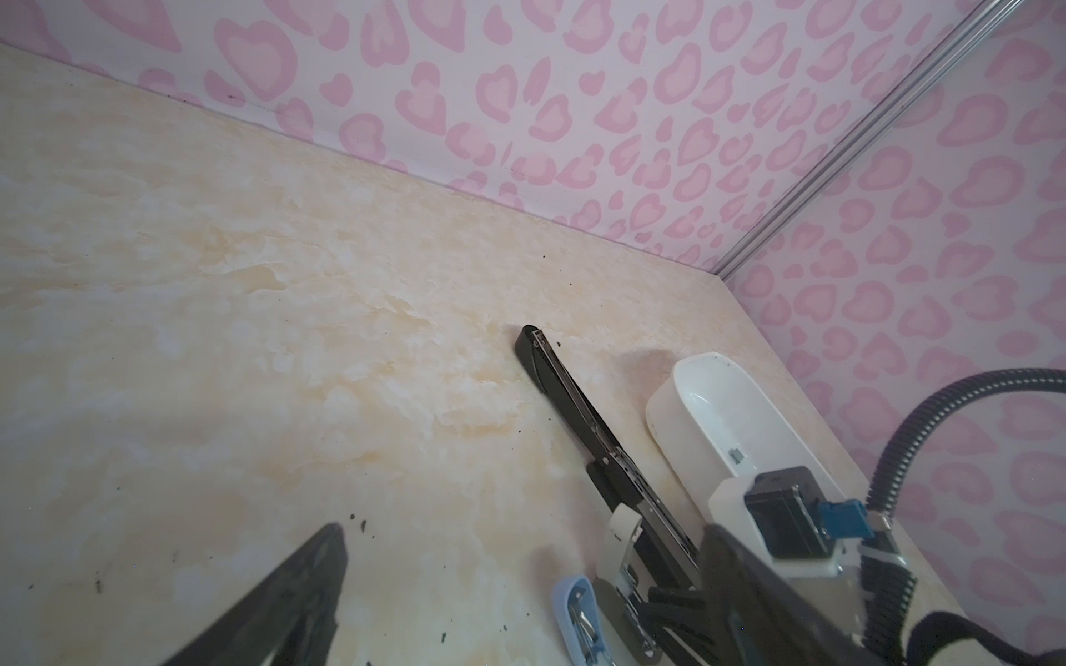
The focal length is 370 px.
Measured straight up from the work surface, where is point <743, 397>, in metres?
0.048
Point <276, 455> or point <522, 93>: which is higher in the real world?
point <522, 93>
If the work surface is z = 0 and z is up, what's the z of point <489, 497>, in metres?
0.000
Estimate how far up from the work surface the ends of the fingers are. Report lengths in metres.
0.176
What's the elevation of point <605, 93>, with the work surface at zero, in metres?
0.179
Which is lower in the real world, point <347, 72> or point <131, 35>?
point <131, 35>
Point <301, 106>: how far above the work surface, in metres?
0.021
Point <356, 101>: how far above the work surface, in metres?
0.047
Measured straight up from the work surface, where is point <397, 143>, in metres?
0.018
